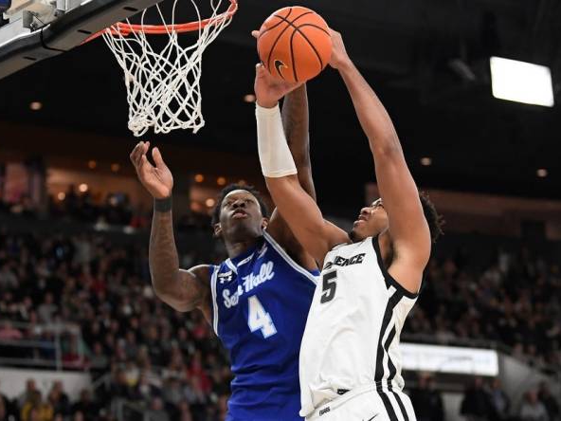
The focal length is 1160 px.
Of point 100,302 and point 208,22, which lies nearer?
point 208,22

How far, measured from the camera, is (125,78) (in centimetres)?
647

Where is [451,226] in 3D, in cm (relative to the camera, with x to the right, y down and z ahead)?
(478, 44, 3251)

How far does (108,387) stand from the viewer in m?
16.4

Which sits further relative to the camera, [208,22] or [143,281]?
[143,281]

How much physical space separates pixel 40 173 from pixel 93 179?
1630 millimetres

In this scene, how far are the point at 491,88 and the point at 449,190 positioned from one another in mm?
14271

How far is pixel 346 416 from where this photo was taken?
4.49m

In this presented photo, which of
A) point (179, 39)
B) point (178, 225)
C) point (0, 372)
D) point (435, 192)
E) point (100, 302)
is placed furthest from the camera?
point (435, 192)

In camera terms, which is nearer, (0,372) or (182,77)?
(182,77)

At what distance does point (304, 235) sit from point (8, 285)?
14857mm

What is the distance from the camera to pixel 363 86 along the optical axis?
4746 mm

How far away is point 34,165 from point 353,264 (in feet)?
77.0

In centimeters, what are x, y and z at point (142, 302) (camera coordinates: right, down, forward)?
(-244, 163, 2042)

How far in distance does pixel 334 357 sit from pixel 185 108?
2515 millimetres

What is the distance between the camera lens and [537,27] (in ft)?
60.5

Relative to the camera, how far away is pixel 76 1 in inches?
203

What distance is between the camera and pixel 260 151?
499cm

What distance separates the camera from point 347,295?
182 inches

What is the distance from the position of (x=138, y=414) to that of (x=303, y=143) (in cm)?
1108

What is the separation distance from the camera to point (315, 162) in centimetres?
2802

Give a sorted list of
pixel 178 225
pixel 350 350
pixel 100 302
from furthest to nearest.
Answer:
pixel 178 225 > pixel 100 302 > pixel 350 350

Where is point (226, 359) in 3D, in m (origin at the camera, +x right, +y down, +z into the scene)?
(-0.91, 2.49, 19.33)
